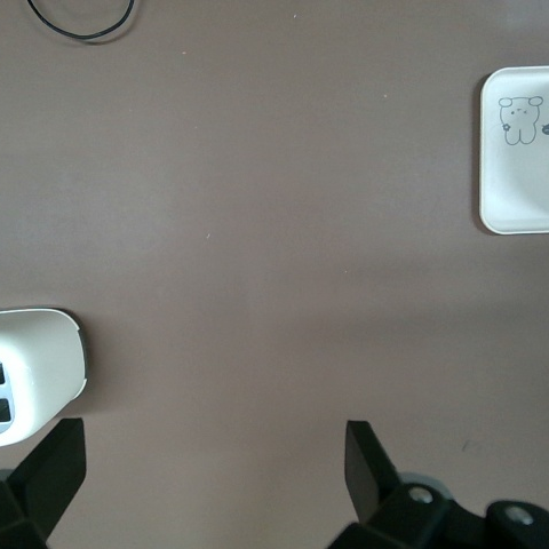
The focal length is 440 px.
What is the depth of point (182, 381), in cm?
63.2
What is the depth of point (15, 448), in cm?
64.0
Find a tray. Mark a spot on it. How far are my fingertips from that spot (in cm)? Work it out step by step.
Where the fingertips would meet: pixel (214, 447), depth ≈ 16.4 cm
Tray: pixel (540, 111), depth ≈ 59.6 cm
Ahead = object depth − fingertip depth = 59.6 − 16.4 = 43.2 cm
Right of the fingertips ≈ 41.5 cm
Down from the fingertips ≈ -29.0 cm
Total distance = √(ahead² + right² + down²) = √(43.2² + 41.5² + (-29.0)²) = 66.6 cm
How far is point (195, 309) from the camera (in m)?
0.622
